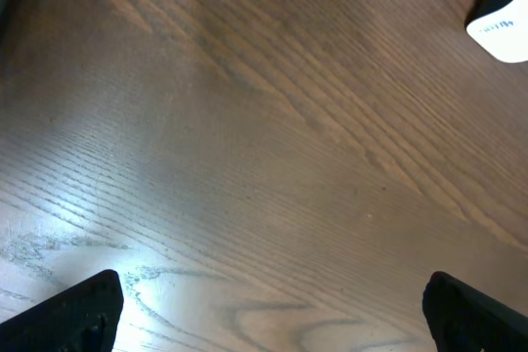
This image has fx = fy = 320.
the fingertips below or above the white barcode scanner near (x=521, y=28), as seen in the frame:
below
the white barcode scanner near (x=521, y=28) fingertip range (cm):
38.6
